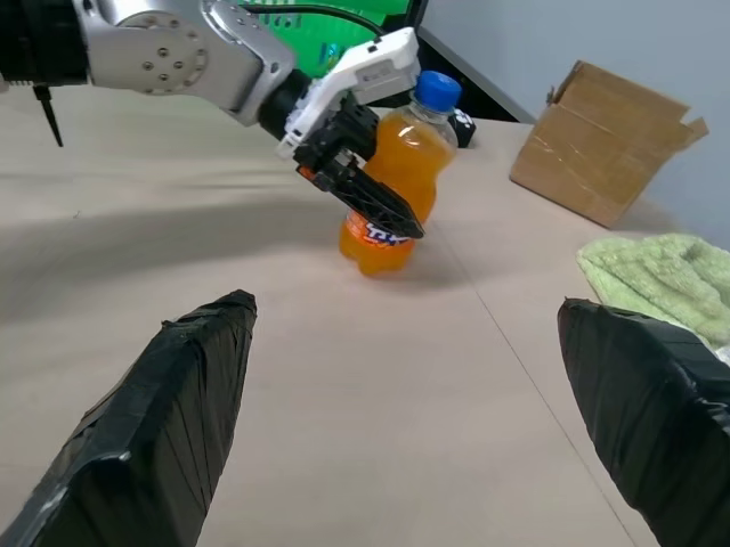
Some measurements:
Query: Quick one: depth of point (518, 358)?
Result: Close to 338 millimeters.
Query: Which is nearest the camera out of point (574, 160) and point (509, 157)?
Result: That's point (574, 160).
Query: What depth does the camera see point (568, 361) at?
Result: 98 millimeters.
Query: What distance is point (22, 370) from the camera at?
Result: Its depth is about 238 millimeters.
